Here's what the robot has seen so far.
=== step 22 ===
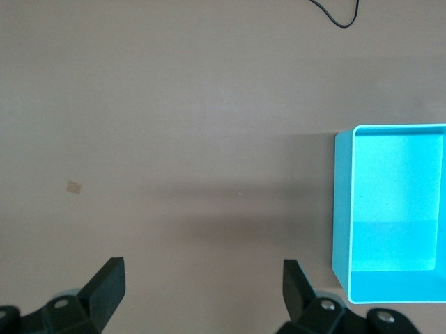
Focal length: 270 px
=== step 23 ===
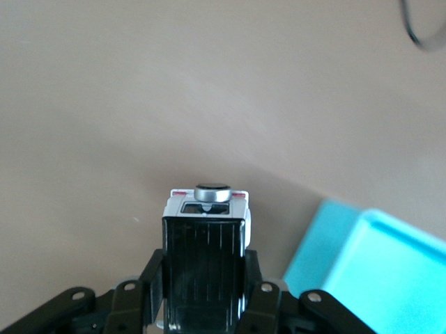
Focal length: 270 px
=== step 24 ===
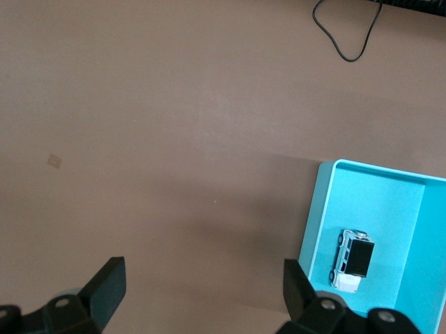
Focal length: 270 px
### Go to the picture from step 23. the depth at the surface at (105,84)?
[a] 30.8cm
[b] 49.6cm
[a]

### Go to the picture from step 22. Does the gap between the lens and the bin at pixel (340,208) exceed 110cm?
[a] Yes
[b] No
[b]

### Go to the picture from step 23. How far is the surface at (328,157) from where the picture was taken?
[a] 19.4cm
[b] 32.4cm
[b]

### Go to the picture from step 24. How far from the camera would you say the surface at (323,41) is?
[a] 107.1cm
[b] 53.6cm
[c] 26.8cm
[b]

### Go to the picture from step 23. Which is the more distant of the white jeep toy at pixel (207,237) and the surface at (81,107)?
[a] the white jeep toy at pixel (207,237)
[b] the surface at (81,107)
[b]

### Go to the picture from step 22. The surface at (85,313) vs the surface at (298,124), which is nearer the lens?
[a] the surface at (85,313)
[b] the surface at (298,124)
[a]

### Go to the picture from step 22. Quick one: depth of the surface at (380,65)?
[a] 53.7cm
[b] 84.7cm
[a]

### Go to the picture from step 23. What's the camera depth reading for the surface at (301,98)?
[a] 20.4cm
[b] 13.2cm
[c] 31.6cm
[c]

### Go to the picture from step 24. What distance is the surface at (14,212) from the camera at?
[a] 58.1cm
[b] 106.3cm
[a]

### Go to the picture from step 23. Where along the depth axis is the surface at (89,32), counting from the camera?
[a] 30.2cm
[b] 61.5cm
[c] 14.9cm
[a]

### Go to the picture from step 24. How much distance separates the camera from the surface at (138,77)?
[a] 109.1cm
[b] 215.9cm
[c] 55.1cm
[c]

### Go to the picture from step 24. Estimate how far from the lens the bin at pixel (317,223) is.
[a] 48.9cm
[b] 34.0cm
[a]

